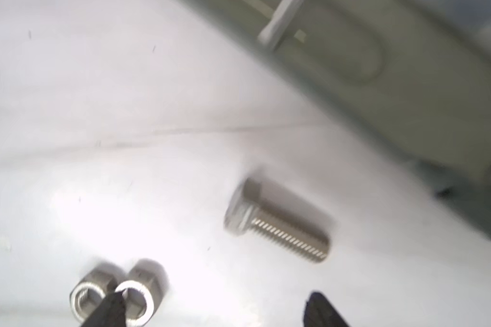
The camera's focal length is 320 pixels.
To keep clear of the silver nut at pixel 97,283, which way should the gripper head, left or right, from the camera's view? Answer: right
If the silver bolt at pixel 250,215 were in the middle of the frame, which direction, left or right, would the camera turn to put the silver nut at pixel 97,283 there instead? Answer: left
